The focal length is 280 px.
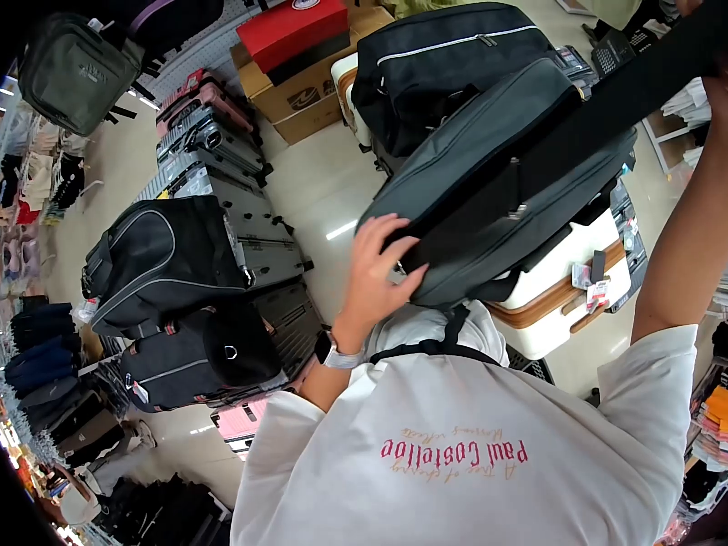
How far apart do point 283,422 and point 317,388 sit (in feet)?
0.25

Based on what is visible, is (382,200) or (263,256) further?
(263,256)

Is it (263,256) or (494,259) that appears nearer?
(494,259)

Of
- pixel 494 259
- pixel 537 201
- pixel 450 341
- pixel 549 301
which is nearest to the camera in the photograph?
pixel 537 201

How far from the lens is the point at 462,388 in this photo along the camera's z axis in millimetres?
296

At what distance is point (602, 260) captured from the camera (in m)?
0.58

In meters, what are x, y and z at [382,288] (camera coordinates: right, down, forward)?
(0.022, 0.019, 0.333)

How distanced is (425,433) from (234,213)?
2.727 feet

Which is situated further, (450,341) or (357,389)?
(450,341)

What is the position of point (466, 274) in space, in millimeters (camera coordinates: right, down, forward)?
(134, 3, 350)

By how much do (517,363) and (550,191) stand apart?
869 millimetres

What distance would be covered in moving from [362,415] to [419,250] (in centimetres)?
20.8

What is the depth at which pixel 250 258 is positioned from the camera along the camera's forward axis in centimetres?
78.9

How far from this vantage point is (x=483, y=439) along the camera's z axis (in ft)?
0.72

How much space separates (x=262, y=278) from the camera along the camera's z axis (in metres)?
0.83

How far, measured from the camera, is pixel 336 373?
384 millimetres

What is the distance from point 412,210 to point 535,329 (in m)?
0.54

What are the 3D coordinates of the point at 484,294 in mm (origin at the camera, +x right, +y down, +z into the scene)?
(173, 32, 377)

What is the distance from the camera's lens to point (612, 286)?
590 millimetres

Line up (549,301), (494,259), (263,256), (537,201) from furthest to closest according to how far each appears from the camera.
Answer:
(263,256) → (549,301) → (494,259) → (537,201)

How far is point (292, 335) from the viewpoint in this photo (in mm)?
945

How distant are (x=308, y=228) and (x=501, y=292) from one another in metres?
1.07

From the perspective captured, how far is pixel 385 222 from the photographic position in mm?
358
